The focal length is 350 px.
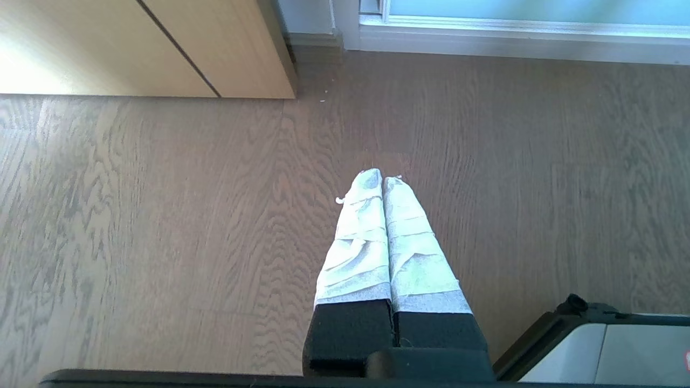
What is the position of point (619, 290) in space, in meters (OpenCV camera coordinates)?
(0.482, 0.159, 0.615)

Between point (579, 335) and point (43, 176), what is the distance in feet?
3.023

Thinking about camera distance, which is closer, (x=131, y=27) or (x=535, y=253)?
(x=131, y=27)

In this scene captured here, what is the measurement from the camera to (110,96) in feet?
2.381

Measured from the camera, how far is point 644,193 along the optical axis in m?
0.649

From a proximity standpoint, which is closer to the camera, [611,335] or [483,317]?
[611,335]

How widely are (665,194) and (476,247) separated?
0.366 m

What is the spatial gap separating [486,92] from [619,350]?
1.648 ft

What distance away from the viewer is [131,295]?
64.1cm

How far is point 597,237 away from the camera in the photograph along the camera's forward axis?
0.635 m

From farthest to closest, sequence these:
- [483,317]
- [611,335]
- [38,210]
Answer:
[38,210], [483,317], [611,335]

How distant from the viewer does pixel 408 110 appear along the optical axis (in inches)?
27.60

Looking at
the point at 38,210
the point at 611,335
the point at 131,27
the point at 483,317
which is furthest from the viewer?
the point at 38,210

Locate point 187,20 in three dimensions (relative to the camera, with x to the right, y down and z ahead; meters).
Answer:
(-0.218, -0.249, 0.488)

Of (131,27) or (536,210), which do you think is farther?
(536,210)

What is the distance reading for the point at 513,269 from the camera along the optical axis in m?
0.628

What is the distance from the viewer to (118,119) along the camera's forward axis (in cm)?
71.6

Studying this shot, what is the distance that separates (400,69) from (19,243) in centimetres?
81.1

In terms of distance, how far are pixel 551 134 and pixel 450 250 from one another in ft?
0.996

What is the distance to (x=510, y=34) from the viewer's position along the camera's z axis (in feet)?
2.176

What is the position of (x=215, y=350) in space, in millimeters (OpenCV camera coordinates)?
(-226, 263, 615)

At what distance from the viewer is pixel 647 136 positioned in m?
0.671

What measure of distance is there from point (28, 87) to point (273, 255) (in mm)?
594
